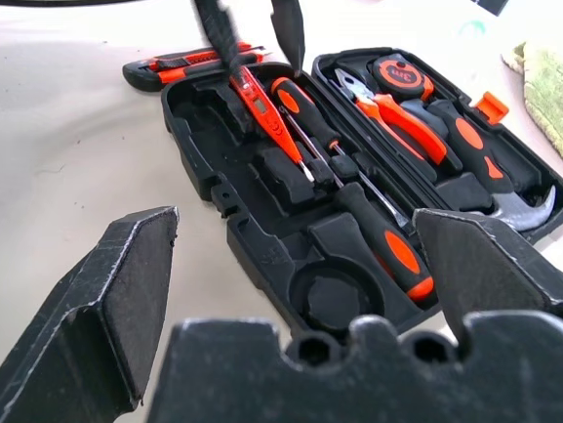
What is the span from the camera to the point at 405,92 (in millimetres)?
371

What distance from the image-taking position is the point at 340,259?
24.0 cm

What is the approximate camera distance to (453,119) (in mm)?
356

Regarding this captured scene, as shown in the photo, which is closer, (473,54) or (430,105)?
(430,105)

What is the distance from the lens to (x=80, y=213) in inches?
9.63

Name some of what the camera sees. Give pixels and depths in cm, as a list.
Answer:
- slim red screwdriver [268, 118]: 29.7 cm

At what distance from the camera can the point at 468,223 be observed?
0.255 ft

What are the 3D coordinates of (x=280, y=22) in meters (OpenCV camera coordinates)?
(-0.001, -0.140, 0.281)

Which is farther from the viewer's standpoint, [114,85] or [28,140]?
[114,85]

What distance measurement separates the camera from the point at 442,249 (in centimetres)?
8.9

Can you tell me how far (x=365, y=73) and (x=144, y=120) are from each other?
21.7 centimetres

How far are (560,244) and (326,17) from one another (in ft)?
1.190

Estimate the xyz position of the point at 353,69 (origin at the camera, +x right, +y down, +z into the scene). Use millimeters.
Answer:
(72, -141, 381)

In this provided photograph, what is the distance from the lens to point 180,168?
28.8 cm

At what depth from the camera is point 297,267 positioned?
23.2cm

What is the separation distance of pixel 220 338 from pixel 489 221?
57 millimetres

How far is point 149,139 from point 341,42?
0.264 metres

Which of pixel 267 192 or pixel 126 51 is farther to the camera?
pixel 126 51
